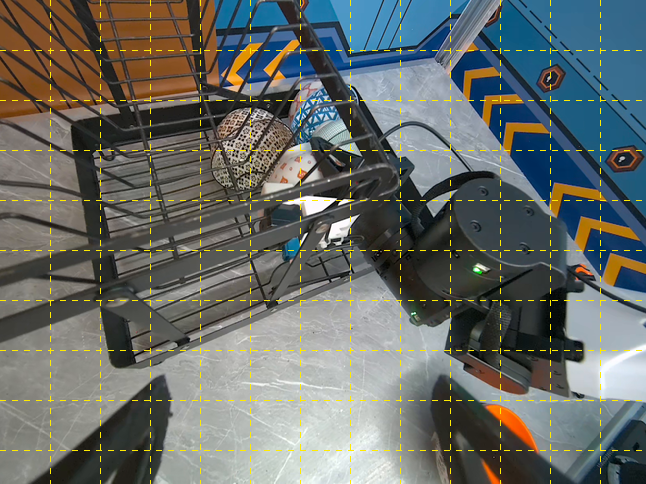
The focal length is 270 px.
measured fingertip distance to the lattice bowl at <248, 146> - 29cm.
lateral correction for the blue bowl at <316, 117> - Right.
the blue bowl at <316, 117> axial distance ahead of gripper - 35cm.
